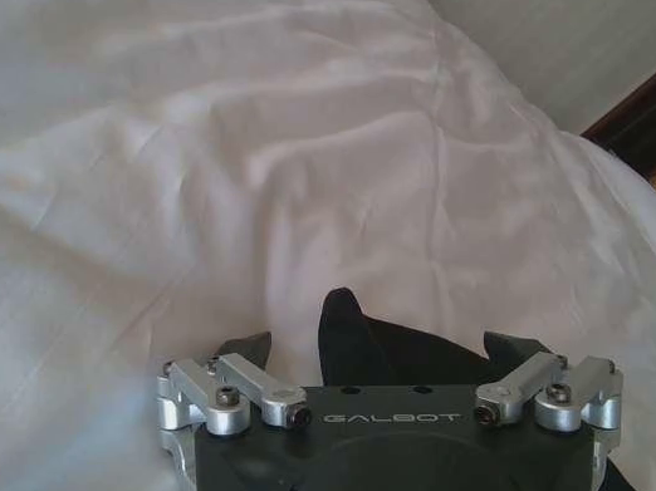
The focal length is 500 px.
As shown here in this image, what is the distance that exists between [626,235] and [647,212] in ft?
1.334

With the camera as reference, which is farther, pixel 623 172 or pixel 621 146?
pixel 621 146

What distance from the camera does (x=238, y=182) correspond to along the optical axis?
23.8cm

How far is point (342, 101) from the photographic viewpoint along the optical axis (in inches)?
15.52

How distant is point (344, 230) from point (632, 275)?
1.929 ft

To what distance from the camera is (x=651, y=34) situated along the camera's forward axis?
2.894 meters

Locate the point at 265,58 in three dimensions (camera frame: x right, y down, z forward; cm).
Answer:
(-4.6, -13.8, 36.2)

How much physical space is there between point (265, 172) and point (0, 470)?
0.174m

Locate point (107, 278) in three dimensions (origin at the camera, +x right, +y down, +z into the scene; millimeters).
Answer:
(-72, 11, 165)

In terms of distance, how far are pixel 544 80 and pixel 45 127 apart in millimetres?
3480

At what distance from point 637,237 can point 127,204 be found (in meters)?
0.962

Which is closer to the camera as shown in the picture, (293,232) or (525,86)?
(293,232)

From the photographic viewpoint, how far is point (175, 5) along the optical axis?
323 millimetres

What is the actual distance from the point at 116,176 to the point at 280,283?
3.07 inches

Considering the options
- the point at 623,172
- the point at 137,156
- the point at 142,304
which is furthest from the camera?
the point at 623,172

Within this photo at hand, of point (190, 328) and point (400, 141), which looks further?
point (400, 141)

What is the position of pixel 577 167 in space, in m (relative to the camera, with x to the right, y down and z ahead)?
(0.509, -0.159, 0.982)

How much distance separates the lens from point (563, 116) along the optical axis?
325.8 centimetres

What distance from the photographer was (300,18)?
0.467m

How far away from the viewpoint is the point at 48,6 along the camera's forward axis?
237 mm

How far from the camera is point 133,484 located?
136 millimetres

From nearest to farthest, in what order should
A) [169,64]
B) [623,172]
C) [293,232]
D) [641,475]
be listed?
[293,232] < [169,64] < [641,475] < [623,172]

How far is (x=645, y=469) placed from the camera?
13.95 inches
